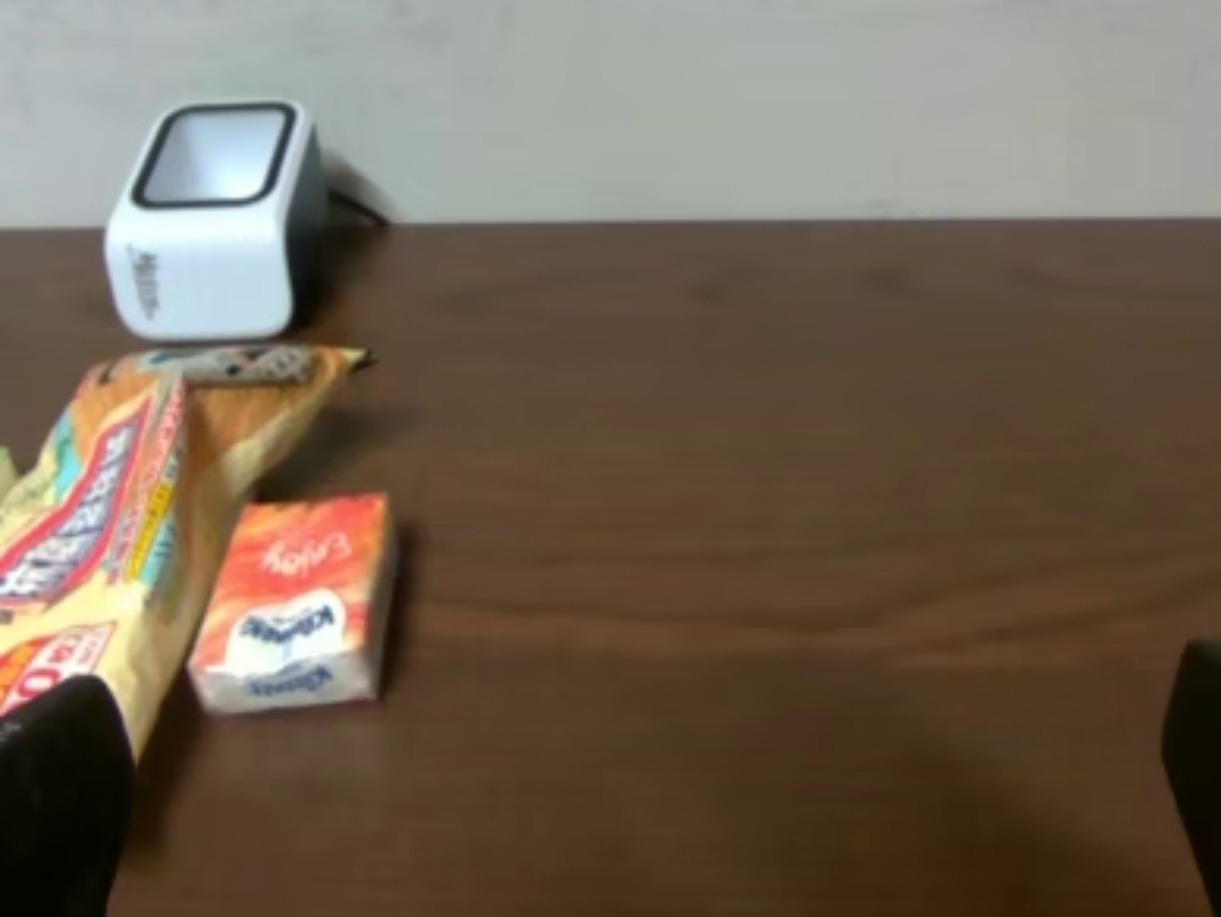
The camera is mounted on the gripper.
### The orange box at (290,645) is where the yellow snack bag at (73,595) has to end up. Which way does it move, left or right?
Right

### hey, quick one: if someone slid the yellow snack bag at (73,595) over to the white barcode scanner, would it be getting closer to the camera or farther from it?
Farther

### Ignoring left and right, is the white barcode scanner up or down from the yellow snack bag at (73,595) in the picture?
Up

